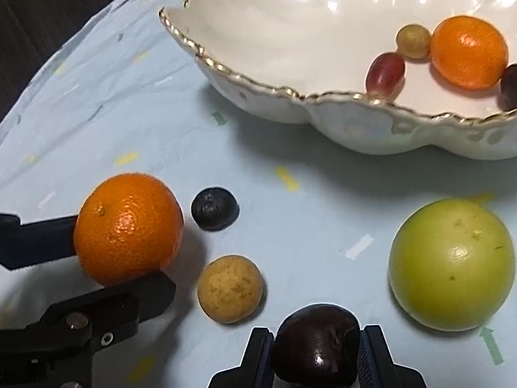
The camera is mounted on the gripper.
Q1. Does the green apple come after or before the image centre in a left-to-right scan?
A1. after

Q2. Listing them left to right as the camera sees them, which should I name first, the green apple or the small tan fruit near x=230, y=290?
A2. the small tan fruit

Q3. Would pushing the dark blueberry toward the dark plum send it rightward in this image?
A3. yes

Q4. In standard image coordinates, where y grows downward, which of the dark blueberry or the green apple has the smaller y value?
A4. the dark blueberry

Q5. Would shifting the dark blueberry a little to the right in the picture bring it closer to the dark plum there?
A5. yes

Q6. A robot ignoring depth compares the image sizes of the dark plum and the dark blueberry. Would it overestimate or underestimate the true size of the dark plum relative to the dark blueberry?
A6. overestimate

